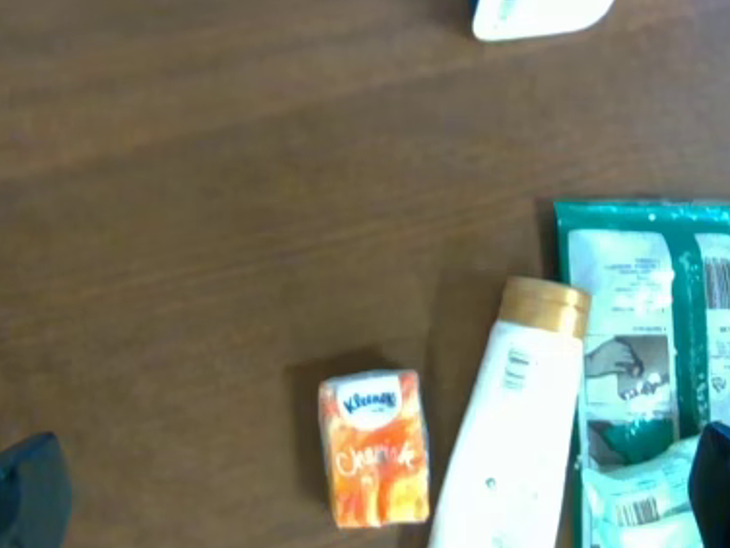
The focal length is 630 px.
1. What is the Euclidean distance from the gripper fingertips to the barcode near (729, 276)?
35.0 cm
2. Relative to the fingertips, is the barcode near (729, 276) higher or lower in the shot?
higher
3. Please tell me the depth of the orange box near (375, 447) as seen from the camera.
33.3 cm
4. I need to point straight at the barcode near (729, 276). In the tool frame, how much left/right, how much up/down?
20.7 cm right, 11.2 cm down
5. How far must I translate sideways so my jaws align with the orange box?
0.4 cm left
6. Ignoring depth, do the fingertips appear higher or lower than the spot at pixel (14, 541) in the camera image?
higher
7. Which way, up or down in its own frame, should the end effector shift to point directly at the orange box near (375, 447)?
down
